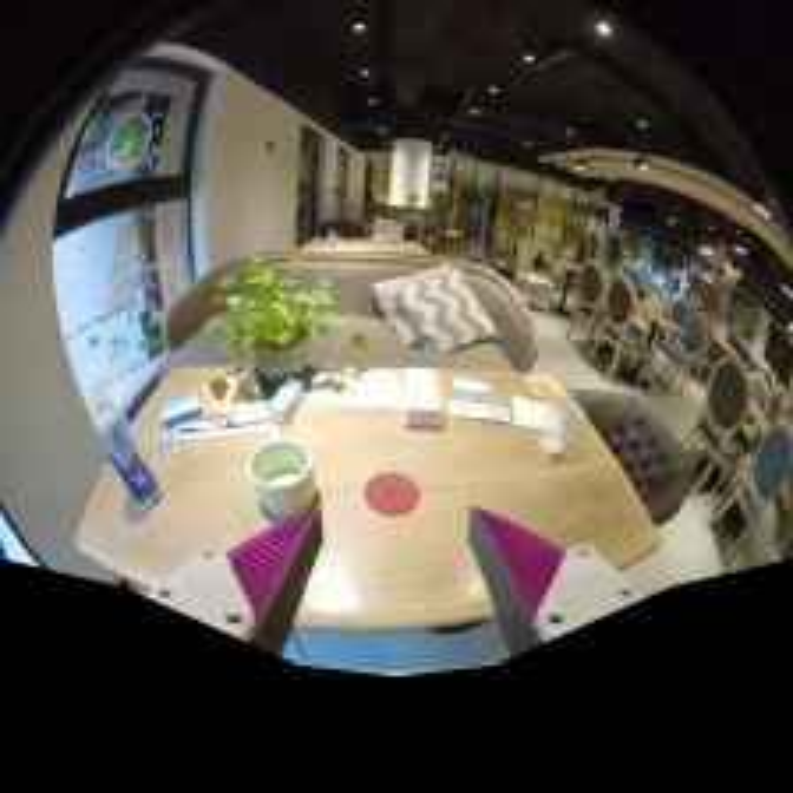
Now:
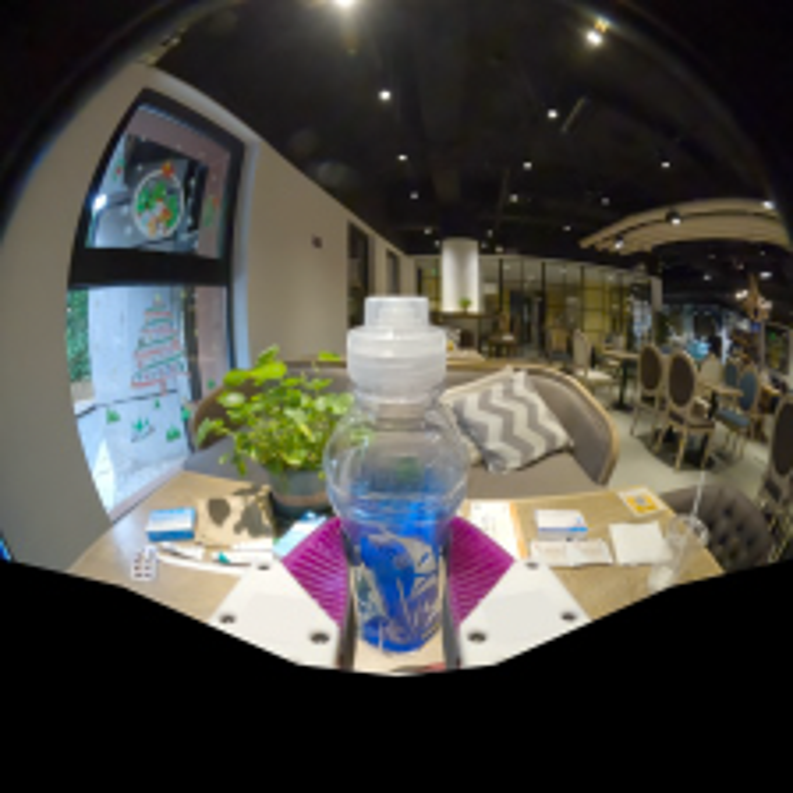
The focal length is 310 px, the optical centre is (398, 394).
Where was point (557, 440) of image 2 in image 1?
[485, 331]
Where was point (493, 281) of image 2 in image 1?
[444, 178]
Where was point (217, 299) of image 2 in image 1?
[178, 211]
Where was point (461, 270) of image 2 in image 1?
[412, 168]
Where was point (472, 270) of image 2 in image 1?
[423, 169]
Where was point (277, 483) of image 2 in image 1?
[265, 359]
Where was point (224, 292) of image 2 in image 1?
[185, 204]
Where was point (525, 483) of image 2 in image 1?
[453, 362]
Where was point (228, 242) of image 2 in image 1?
[188, 160]
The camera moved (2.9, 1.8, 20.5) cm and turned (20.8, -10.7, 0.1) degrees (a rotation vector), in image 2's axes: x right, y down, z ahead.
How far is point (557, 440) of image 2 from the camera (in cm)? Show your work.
In image 1: (485, 331)
Lens distortion: too large to triangulate
Depth by eye ≈ 115.7 cm
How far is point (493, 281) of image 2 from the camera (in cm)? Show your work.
In image 1: (444, 178)
Lens distortion: too large to triangulate
Depth by eye ≈ 578.2 cm
